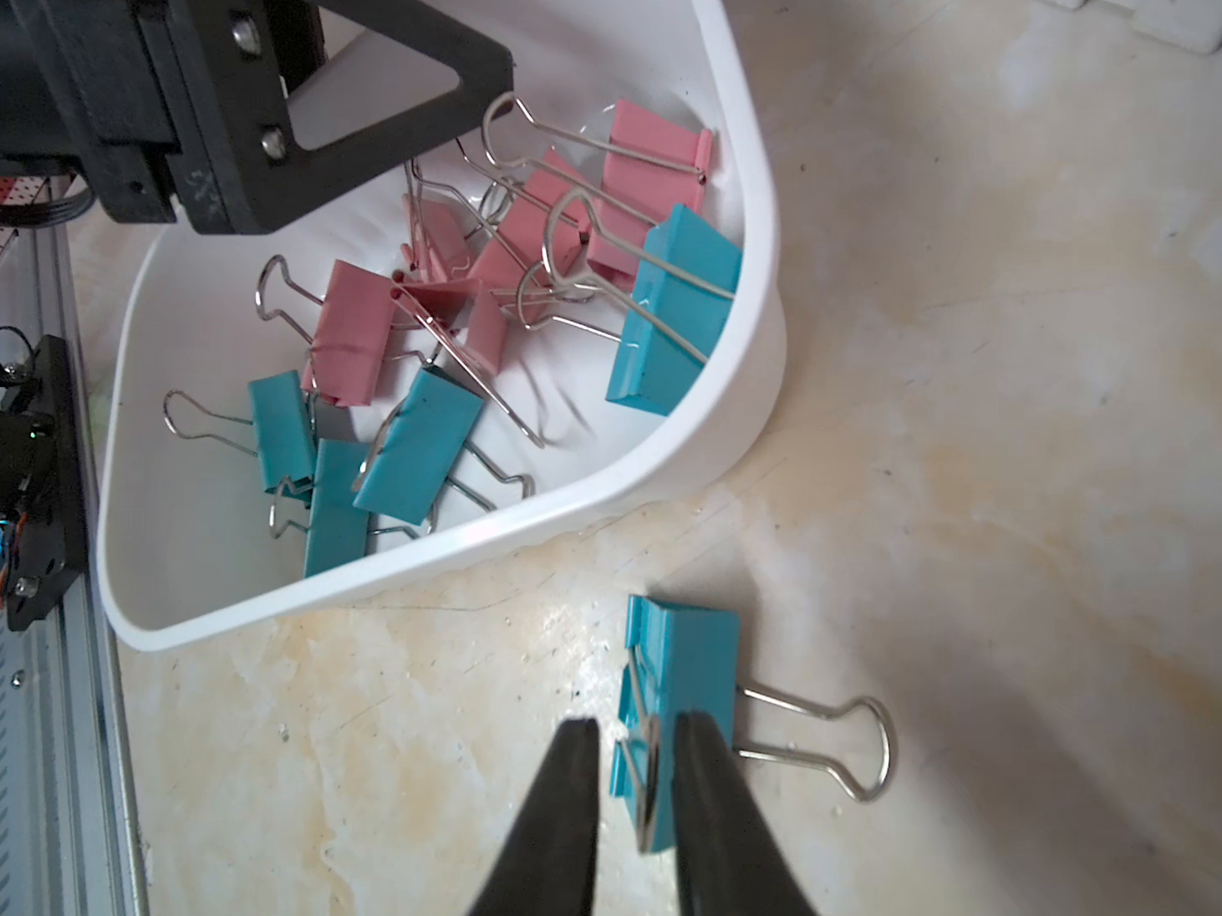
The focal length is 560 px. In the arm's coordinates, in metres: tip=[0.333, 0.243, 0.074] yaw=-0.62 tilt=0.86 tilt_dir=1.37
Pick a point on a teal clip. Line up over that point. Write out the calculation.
Teal clip: pixel (682, 642)
Spot straight below the gripper: (720, 720)
Offset right in the picture ≈ -0.005 m
Offset up in the picture ≈ 0.017 m
Picture right, in the arm's axes = (cos(yaw), sin(yaw)) = (cos(-0.62), sin(-0.62)) = (0.814, -0.581)
Picture up, in the arm's axes = (-sin(yaw), cos(yaw)) = (0.581, 0.814)
Move = offset right · picture right + offset up · picture up = -0.005 · (0.814, -0.581) + 0.017 · (0.581, 0.814) = (0.006, 0.017) m
Target = tip + move = (0.333, 0.243) + (0.006, 0.017) = (0.339, 0.260) m
Distance to move = √(0.006² + 0.017²) = 0.018 m
Already lined up (within 0.02 m)? 0.018 < 0.02, so yes
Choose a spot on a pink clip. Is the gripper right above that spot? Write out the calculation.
Pink clip: pixel (637, 182)
Spot straight below the gripper: (720, 720)
Offset right in the picture ≈ -0.017 m
Offset up in the picture ≈ 0.146 m
Picture right, in the arm's axes = (cos(yaw), sin(yaw)) = (cos(-0.62), sin(-0.62)) = (0.814, -0.581)
Picture up, in the arm's axes = (-sin(yaw), cos(yaw)) = (0.581, 0.814)
Move = offset right · picture right + offset up · picture up = -0.017 · (0.814, -0.581) + 0.146 · (0.581, 0.814) = (0.071, 0.129) m
Target = tip + move = (0.333, 0.243) + (0.071, 0.129) = (0.404, 0.372) m
Distance to move = √(0.071² + 0.129²) = 0.147 m
Lined up (within 0.02 m)? 0.147 ≥ 0.02, so no
